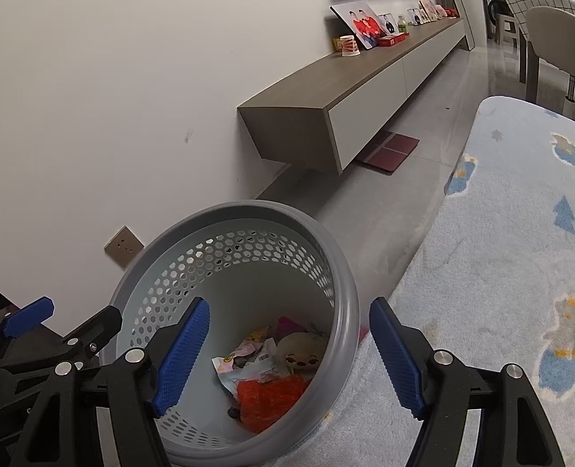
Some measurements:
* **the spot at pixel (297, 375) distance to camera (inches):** 13.8
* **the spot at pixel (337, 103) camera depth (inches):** 23.0
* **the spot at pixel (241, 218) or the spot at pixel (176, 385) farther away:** spot at pixel (241, 218)
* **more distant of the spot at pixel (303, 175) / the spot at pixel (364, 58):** spot at pixel (303, 175)
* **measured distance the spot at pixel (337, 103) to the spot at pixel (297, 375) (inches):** 22.9
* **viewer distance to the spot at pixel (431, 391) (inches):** 2.3
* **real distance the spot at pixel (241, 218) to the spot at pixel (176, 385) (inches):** 9.1
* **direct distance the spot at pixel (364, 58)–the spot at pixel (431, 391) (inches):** 40.4
